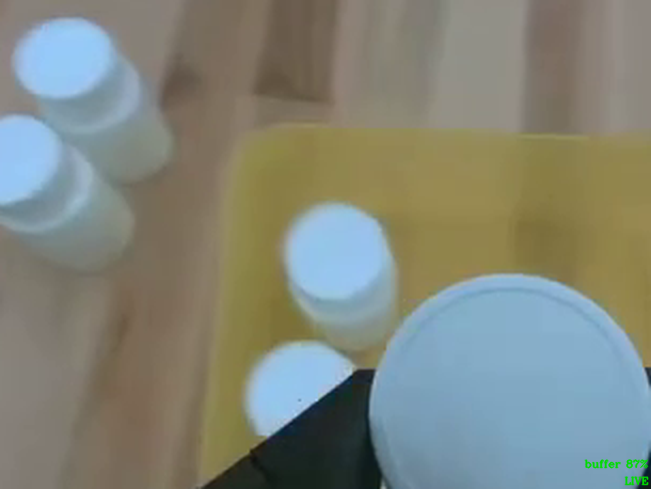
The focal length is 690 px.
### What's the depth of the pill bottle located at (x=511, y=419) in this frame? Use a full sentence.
Measured from the camera, the pill bottle located at (x=511, y=419) is 3.2 inches away.

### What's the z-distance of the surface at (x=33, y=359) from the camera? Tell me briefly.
The surface at (x=33, y=359) is at a depth of 12.5 inches.

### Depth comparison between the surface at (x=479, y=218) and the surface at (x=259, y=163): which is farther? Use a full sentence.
Measured from the camera, the farther of the surface at (x=479, y=218) and the surface at (x=259, y=163) is the surface at (x=479, y=218).

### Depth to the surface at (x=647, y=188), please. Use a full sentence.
From the lens, the surface at (x=647, y=188) is about 10.3 inches away.

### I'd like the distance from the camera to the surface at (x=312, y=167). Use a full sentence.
From the lens, the surface at (x=312, y=167) is about 11.0 inches away.

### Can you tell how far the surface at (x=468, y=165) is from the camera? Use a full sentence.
The camera is separated from the surface at (x=468, y=165) by 10.4 inches.

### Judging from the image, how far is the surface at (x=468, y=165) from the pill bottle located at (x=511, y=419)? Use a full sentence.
distance from the surface at (x=468, y=165) to the pill bottle located at (x=511, y=419) is roughly 7.6 inches

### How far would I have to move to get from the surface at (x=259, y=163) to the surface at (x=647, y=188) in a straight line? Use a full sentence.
The estimated distance from the surface at (x=647, y=188) to the surface at (x=259, y=163) is 6.0 inches.

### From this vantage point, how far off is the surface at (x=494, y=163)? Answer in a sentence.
The distance from the camera to the surface at (x=494, y=163) comes out to 10.3 inches.

